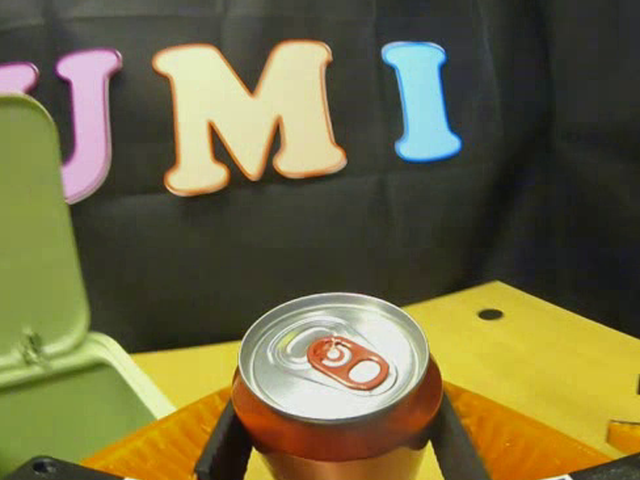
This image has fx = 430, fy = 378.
Give the range difference of the spot at pixel (331, 110) relative to the red pop can near (337, 405). (in mm) Answer in JSON.

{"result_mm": 658}

Give the range difference of the spot at pixel (576, 92) relative to the spot at pixel (568, 471). (in mm) Answer in JSON.

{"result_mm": 699}

Give the range difference of the spot at pixel (610, 323) relative to the spot at pixel (552, 451). (in mm) Answer in JSON.

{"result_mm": 707}

what depth is the spot at pixel (211, 432) at
(in mm) Answer in JSON.

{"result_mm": 104}

Can you tell how far the spot at pixel (323, 362) is from the camera in mm? Answer in JSON.

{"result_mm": 101}

How much distance lies between the red pop can near (337, 405) and the spot at pixel (576, 92), point to point in mm? Answer in JSON.

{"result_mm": 994}

